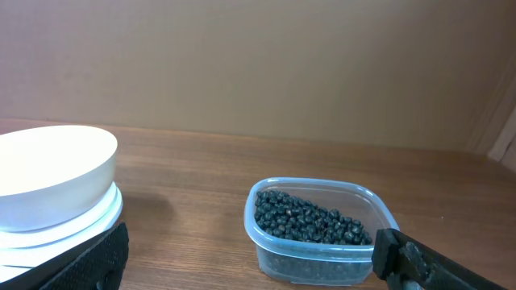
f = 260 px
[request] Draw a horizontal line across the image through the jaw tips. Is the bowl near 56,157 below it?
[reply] No.
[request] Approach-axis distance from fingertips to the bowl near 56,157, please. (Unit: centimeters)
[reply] Estimated 25.4 cm.
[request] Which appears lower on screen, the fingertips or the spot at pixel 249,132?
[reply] In the camera image, the fingertips appear lower than the spot at pixel 249,132.
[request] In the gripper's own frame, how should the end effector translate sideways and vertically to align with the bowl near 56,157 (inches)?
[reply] The gripper should go 11.2 in to the left and 3.9 in down.
